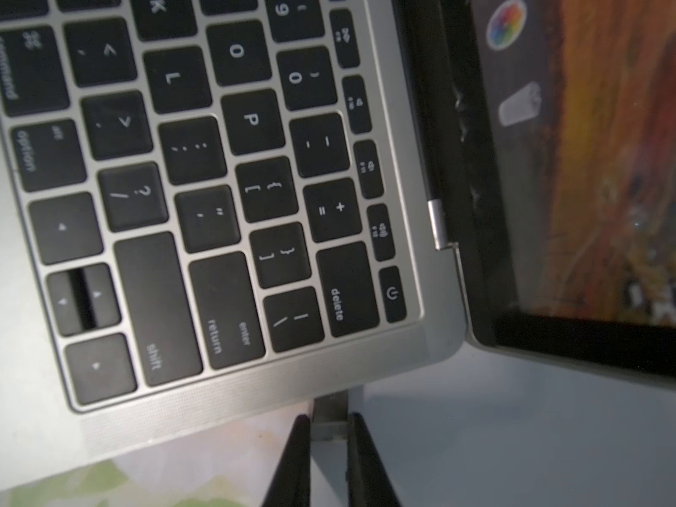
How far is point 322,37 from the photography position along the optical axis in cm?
8.6

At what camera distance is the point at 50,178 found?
70 mm

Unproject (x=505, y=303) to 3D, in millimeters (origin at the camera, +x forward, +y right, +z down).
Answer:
(91, 51, 15)

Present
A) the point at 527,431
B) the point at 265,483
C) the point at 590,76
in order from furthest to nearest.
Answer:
the point at 527,431, the point at 265,483, the point at 590,76

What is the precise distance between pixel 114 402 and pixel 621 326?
0.430 feet

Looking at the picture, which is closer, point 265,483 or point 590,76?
point 590,76

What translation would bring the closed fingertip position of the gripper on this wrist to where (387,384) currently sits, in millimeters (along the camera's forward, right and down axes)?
(7, 22, -11)

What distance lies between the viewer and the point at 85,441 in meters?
0.07

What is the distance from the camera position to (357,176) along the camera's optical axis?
8.8 centimetres

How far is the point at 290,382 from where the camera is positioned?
86mm

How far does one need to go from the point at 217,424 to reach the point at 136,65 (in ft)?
0.32

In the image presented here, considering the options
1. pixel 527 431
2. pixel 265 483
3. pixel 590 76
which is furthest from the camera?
pixel 527 431

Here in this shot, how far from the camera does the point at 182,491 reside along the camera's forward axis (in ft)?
0.28

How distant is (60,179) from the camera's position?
0.230ft

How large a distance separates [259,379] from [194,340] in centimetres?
2.2

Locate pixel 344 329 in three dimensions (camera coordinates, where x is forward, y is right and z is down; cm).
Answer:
(8.9, 0.2, 2.2)

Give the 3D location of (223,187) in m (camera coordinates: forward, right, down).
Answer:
(0.080, -0.033, -0.017)

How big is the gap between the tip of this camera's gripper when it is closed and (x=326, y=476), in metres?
0.02

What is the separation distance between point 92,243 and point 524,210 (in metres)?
0.12

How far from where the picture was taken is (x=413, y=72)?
0.09 meters

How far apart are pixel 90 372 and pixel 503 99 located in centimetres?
13.3

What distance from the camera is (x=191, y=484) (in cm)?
8.6

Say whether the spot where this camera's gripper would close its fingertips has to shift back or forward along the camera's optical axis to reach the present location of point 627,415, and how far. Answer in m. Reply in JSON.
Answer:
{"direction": "forward", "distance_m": 0.027}

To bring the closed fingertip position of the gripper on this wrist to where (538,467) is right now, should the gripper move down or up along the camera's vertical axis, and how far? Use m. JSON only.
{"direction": "down", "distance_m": 0.023}

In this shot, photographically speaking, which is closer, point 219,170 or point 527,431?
point 219,170

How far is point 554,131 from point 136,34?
11.2 cm
